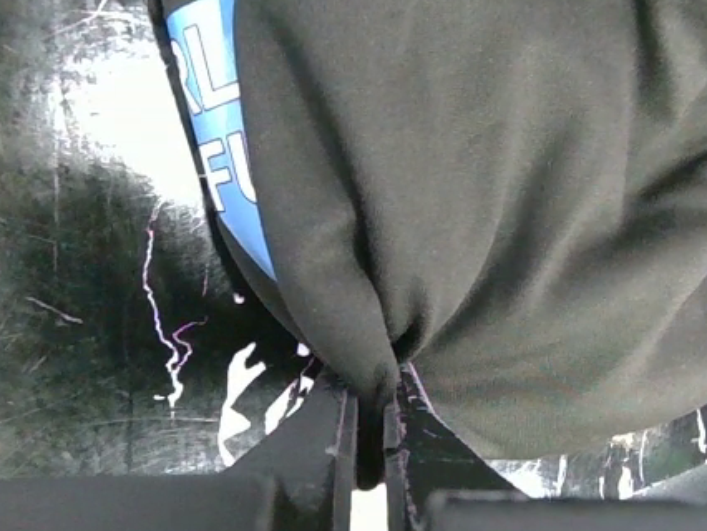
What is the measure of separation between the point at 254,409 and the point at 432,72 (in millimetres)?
82

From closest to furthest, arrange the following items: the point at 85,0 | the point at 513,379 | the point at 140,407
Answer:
the point at 85,0 → the point at 140,407 → the point at 513,379

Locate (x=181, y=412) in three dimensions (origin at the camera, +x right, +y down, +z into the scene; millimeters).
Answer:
(-36, 31, 136)

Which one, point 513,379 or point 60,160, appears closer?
point 60,160

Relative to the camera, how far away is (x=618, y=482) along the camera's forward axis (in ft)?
0.70

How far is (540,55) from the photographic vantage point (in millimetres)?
148

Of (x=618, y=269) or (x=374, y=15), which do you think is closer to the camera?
(x=374, y=15)

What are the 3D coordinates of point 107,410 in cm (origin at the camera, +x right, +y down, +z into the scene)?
(-4.9, 2.9, 12.8)

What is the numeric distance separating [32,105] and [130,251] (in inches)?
1.16

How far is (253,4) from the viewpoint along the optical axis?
115 millimetres

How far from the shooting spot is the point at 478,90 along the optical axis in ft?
0.46

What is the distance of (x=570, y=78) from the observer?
152 millimetres

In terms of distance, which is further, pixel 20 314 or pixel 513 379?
pixel 513 379

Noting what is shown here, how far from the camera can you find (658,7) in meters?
0.16

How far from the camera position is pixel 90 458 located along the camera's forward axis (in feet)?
0.42

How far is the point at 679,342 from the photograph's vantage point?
0.608ft

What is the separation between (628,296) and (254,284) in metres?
0.10

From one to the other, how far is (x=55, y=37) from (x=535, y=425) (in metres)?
0.14

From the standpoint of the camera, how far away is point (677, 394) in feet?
0.62

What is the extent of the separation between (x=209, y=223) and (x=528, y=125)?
75 mm

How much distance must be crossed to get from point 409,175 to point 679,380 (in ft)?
0.38

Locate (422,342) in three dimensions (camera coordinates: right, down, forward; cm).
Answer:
(1.5, 1.6, 13.7)

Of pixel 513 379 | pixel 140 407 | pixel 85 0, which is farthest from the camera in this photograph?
pixel 513 379
